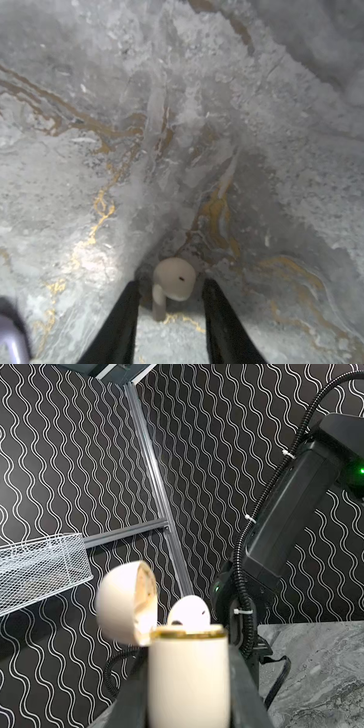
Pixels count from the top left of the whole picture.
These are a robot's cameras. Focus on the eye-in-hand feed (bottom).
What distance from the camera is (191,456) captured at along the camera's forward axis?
92.4 cm

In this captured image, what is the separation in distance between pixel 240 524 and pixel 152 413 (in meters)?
0.538

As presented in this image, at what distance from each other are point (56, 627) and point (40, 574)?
0.208 metres

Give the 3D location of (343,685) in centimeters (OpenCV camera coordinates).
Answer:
(30.1, 23.8, 50.2)

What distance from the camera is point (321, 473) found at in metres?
0.316

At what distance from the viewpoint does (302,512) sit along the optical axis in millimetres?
320

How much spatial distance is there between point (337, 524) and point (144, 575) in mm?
755

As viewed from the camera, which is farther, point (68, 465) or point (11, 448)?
point (68, 465)

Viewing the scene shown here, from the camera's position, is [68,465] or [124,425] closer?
[68,465]

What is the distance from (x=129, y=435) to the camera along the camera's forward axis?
99.0cm

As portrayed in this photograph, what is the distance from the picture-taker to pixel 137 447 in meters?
1.016

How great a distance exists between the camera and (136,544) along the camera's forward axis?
0.934 meters

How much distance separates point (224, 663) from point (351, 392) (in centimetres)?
76.8

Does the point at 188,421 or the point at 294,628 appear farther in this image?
the point at 188,421

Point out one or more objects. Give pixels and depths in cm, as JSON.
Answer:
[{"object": "white charging case", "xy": [189, 690], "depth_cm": 6.5}]

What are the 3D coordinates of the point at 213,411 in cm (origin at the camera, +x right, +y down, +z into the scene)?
(10.6, -42.4, 82.3)

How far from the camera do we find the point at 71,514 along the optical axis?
2.508 ft

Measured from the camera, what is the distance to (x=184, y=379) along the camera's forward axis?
86.0cm
